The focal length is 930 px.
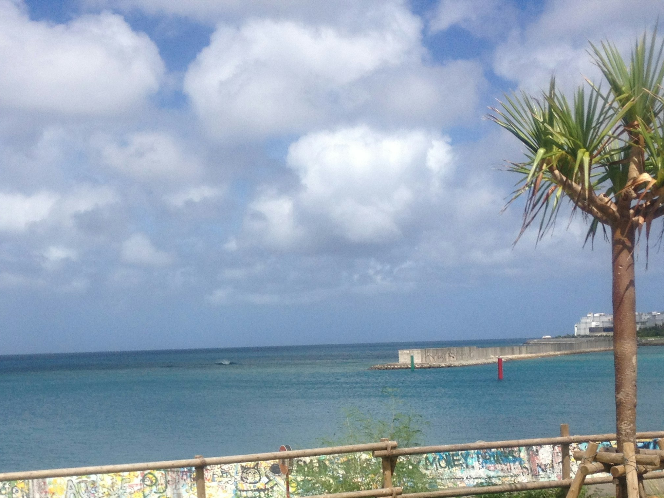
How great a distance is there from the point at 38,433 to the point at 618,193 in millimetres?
49805

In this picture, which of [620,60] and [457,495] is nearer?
[620,60]

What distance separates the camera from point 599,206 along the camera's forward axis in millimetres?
8556

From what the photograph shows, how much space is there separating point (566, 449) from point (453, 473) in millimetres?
4594

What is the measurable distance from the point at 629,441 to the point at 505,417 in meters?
47.5

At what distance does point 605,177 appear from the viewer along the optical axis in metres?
8.96

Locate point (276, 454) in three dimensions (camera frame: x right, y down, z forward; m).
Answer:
(-0.60, 2.25, 10.02)

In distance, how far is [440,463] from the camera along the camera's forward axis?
52.6 feet

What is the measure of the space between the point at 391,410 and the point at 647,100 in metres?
44.5

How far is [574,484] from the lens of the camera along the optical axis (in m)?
8.44

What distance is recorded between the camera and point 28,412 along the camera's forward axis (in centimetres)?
6784

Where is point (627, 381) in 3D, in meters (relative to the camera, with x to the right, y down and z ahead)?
(2.60, 1.18, 8.45)

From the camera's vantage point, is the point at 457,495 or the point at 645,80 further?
the point at 457,495

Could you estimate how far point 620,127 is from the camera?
866cm

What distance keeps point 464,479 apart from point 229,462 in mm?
6469

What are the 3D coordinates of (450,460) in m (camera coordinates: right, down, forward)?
(1.99, 3.59, 15.78)

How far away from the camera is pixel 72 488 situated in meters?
18.9

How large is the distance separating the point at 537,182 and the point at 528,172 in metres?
0.12

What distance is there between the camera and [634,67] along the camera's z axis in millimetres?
8584

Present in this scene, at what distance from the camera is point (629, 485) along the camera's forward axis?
809 centimetres
